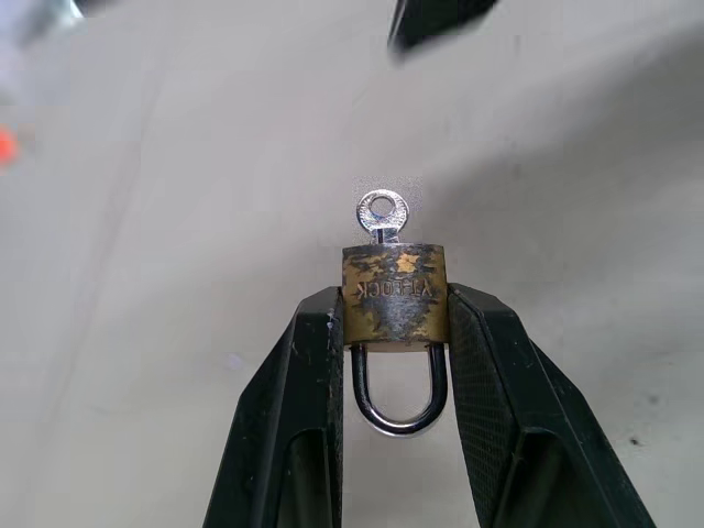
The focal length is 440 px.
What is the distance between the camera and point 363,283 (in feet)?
0.32

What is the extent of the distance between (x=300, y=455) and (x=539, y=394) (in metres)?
0.04

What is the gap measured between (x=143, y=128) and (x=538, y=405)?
28.9 cm

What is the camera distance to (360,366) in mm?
98

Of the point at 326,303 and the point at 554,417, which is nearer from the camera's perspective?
the point at 554,417

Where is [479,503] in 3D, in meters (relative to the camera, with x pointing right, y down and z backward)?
(0.022, 0.041, -0.074)

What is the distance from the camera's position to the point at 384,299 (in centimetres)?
9.3

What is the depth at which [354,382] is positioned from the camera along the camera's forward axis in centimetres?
9.9

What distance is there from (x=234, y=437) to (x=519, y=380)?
42mm

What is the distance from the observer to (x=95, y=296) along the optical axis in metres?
0.22

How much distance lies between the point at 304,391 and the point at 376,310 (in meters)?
0.03

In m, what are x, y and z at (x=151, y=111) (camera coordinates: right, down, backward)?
(-0.131, -0.101, -0.282)

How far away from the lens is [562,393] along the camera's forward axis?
0.207 feet

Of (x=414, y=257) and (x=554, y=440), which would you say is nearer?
(x=554, y=440)

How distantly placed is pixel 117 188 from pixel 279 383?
23.8cm

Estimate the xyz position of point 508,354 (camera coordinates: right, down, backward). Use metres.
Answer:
(0.024, 0.014, -0.067)

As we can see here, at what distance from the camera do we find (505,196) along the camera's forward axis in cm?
15.9

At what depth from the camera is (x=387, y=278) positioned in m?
0.09

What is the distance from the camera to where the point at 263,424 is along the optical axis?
62 mm

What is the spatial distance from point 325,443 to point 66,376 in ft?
0.62

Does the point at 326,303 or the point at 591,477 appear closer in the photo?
the point at 591,477
